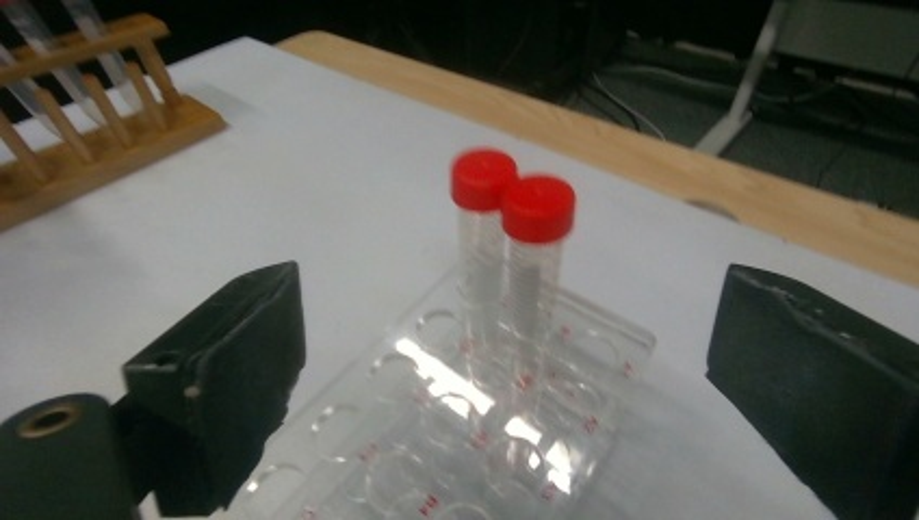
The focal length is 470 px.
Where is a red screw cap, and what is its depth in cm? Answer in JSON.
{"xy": [538, 209], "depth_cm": 12.7}
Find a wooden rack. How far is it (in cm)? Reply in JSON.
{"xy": [59, 172], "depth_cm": 35.2}
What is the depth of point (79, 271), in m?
0.300
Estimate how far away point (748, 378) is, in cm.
8.0
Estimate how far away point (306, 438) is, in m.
0.147
